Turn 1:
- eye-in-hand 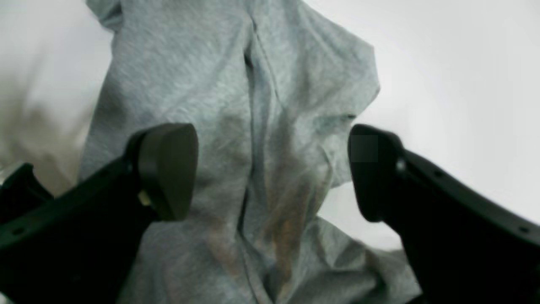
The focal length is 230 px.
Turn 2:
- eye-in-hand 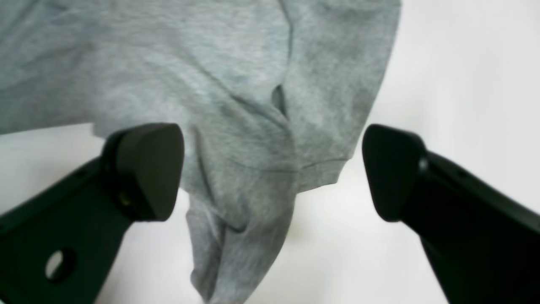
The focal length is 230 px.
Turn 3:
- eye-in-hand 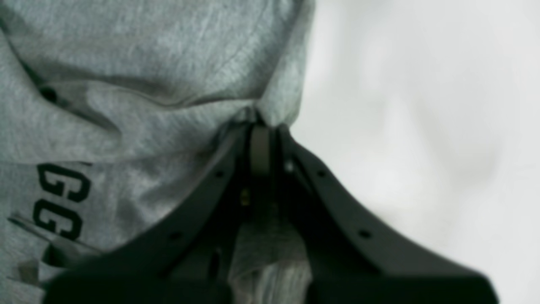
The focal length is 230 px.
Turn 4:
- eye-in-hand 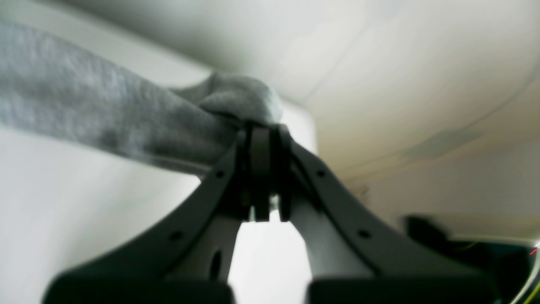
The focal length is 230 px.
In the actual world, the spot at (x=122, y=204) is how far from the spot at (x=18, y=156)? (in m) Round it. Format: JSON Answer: {"result_m": 0.14}
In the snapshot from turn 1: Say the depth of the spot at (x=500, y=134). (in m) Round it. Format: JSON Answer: {"result_m": 0.22}
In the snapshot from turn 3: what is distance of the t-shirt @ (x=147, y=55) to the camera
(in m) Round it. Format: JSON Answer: {"result_m": 0.12}
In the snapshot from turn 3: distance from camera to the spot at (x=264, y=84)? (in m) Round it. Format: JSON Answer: {"result_m": 0.12}
